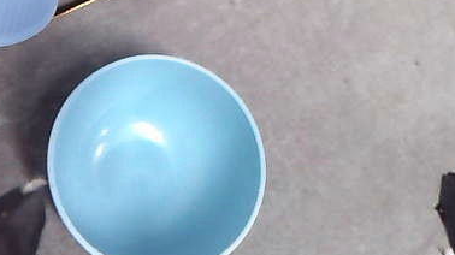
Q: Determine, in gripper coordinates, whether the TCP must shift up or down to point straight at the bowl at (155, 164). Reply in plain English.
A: To aim directly at the bowl at (155, 164), the end effector must shift, in its own frame, down.
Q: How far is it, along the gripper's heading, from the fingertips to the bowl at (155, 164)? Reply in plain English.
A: Along the gripper's pointing direction, the bowl at (155, 164) lies ahead of the fingertips by 19.2cm.
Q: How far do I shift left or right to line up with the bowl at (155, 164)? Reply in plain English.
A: Relative to the jaws, the side-to-side position of the bowl at (155, 164) is 5.6cm to the left.
